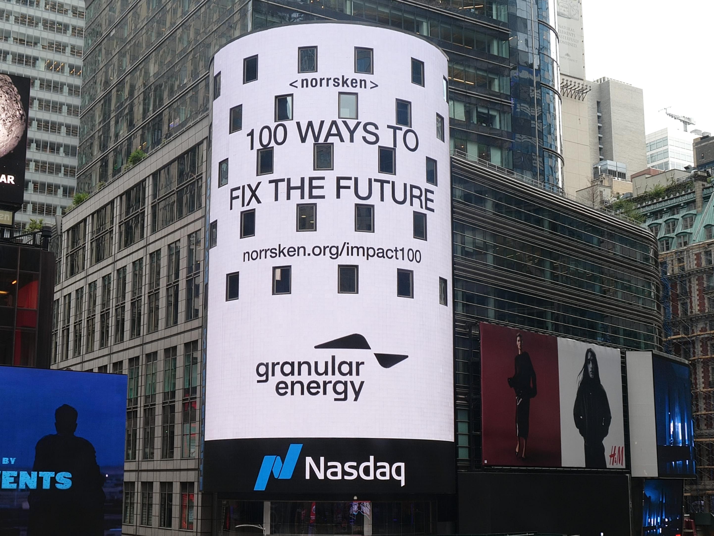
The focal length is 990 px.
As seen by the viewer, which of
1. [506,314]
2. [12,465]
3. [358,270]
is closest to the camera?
[12,465]

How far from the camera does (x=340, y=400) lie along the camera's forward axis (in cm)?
6115

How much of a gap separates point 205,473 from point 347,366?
38.7ft

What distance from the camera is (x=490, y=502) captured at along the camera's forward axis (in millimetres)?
68058

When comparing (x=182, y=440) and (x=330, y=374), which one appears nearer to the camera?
(x=330, y=374)

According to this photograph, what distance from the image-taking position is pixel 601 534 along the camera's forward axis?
77.4 metres

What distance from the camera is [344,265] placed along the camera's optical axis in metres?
62.9

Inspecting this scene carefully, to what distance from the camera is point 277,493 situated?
201 feet

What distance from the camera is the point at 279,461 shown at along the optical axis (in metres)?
60.8

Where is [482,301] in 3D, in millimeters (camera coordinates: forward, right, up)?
(72811, 9216, -2465)

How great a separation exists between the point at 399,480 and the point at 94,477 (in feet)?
61.0

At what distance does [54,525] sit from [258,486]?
12651 millimetres

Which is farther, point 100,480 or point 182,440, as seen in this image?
point 182,440

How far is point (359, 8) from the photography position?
251 feet

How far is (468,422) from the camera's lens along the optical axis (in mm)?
69777

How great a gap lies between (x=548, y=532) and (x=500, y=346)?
1401cm

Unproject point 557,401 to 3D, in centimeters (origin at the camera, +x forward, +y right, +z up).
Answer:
(7584, 1528, -1017)

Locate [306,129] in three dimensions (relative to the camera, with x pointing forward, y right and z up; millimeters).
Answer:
(64813, -3296, 9075)

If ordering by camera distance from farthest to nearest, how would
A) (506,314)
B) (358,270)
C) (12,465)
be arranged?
(506,314) → (358,270) → (12,465)

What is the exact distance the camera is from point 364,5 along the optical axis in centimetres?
7685

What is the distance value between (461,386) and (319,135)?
20.3 m

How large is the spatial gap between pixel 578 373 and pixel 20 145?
4558cm

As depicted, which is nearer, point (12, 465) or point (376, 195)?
point (12, 465)
